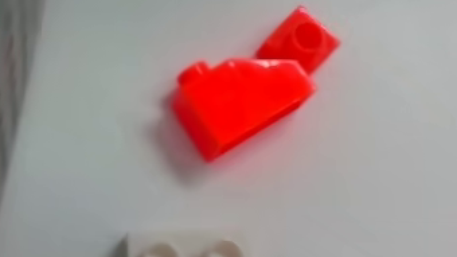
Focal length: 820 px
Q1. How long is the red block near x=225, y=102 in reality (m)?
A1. Approximately 0.033 m.

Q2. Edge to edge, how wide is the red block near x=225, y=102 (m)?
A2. Somewhere near 0.020 m.

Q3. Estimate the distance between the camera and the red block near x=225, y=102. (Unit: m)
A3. Roughly 0.212 m from the viewpoint.

